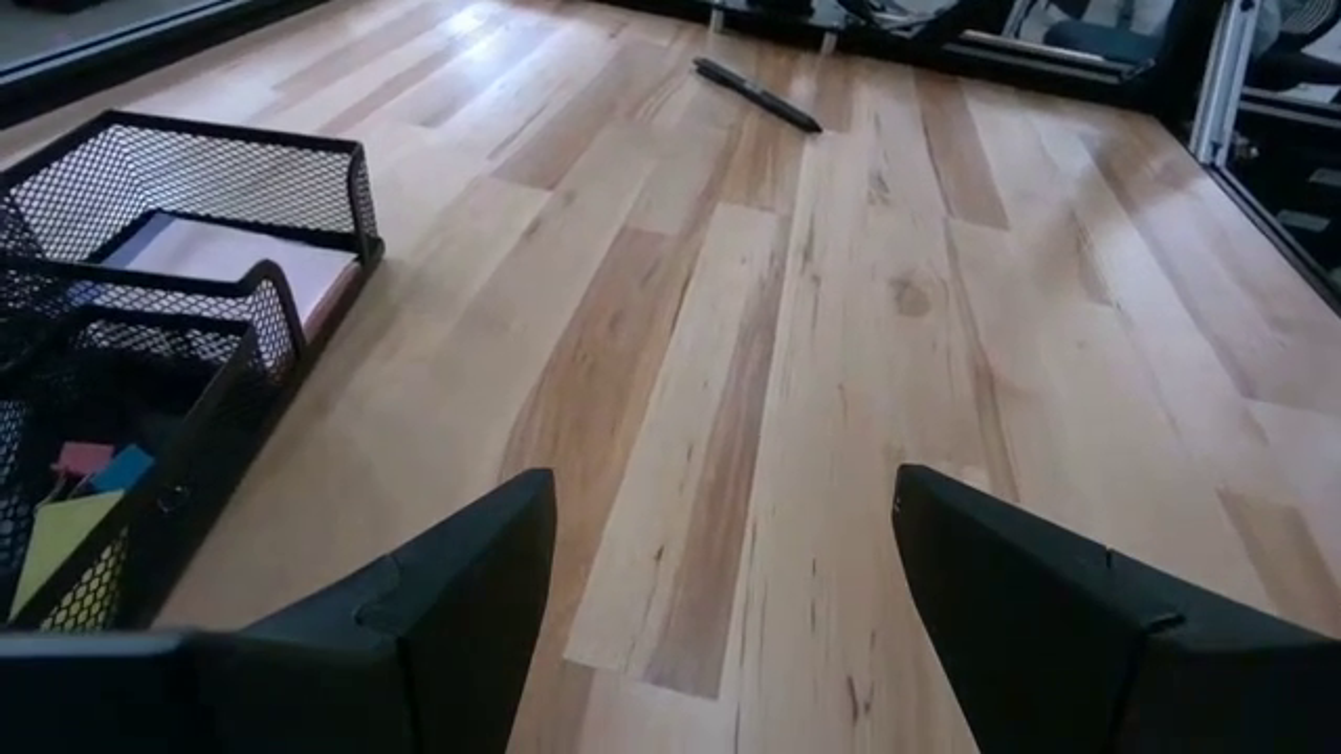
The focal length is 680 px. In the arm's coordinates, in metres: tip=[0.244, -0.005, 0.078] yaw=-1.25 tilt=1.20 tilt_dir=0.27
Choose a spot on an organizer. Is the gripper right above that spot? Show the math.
Organizer: pixel (105, 321)
Where the gripper would land: (664, 748)
Offset right in the picture ≈ -0.195 m
Offset up in the picture ≈ 0.112 m
Picture right, in the arm's axes = (cos(yaw), sin(yaw)) = (cos(-1.25), sin(-1.25)) = (0.315, -0.949)
Picture up, in the arm's axes = (-sin(yaw), cos(yaw)) = (0.949, 0.315)
Move = offset right * picture right + offset up * picture up = -0.195 * (0.315, -0.949) + 0.112 * (0.949, 0.315) = (0.045, 0.220) m
Goal = tip + move = (0.244, -0.005) + (0.045, 0.220) = (0.289, 0.215) m
Length of the move = sqrt(0.045^2 + 0.220^2) = 0.225 m
Lined up (within 0.02 m)? 0.225 >= 0.02, so no
